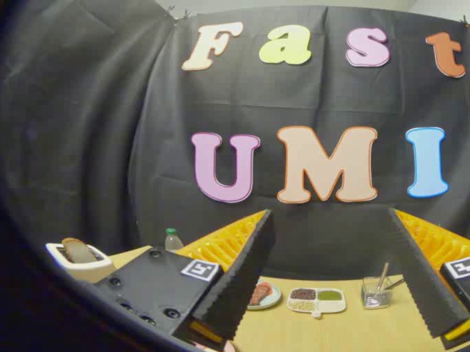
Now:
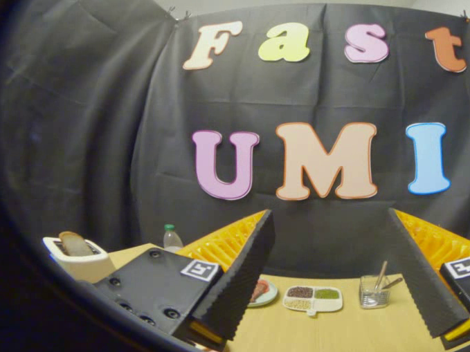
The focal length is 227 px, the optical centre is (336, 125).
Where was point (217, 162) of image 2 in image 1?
[217, 165]
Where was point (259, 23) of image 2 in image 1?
[260, 24]
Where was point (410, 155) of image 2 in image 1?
[409, 159]
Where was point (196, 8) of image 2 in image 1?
[195, 8]
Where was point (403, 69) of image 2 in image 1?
[404, 74]
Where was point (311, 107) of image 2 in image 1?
[313, 110]
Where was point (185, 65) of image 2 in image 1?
[184, 65]
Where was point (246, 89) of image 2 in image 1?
[247, 91]
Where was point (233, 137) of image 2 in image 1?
[233, 139]
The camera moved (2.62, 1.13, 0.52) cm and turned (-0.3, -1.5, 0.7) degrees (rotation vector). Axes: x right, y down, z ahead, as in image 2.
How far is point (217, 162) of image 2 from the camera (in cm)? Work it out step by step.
Match in image 1: (217, 165)
Lens distortion: too large to triangulate
Depth ≈ 77.8 cm
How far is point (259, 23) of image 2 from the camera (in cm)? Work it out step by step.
Match in image 1: (260, 24)
Lens distortion: too large to triangulate
Depth ≈ 98.6 cm
